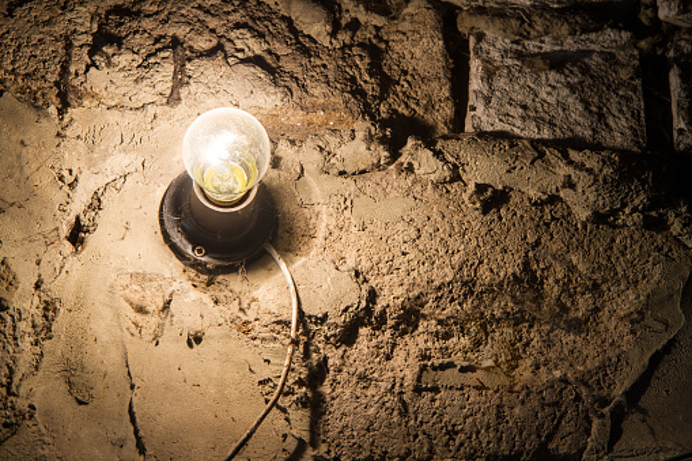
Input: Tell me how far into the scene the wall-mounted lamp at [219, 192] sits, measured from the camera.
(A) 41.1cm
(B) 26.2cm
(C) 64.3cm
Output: A
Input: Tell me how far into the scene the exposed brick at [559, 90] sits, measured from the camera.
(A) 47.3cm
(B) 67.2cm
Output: A
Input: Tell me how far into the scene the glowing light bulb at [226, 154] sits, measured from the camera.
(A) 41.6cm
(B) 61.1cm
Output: A
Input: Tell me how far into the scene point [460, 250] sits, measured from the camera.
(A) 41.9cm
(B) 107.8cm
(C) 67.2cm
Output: A
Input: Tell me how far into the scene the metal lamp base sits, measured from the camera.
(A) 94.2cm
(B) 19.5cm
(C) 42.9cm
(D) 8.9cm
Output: C
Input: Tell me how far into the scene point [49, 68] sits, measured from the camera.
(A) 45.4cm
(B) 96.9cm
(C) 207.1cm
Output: A
